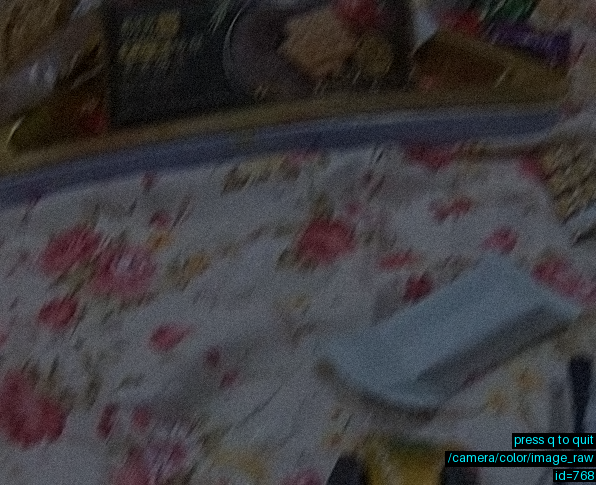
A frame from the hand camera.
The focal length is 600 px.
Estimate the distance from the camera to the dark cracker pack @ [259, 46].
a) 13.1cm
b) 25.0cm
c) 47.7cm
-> b) 25.0cm
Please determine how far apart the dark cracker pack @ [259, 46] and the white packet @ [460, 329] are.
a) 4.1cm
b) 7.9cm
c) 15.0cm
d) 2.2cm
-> c) 15.0cm
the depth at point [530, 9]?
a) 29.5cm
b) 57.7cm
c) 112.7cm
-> a) 29.5cm
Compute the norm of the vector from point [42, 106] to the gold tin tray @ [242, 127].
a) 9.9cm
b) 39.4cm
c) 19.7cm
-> a) 9.9cm
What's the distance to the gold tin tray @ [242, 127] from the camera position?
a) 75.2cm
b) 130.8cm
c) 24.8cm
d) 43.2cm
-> c) 24.8cm
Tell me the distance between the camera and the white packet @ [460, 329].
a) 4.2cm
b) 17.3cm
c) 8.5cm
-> b) 17.3cm
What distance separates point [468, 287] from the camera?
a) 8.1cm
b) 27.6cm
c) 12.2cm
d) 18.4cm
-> d) 18.4cm
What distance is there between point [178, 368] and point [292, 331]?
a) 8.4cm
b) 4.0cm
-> b) 4.0cm
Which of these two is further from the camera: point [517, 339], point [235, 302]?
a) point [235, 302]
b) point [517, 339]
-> a) point [235, 302]
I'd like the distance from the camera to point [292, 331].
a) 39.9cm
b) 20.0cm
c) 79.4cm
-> b) 20.0cm
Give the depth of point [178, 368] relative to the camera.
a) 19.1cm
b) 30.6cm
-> a) 19.1cm
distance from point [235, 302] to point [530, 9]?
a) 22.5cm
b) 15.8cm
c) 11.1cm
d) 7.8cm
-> a) 22.5cm
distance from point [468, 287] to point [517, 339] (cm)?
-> 2.4cm
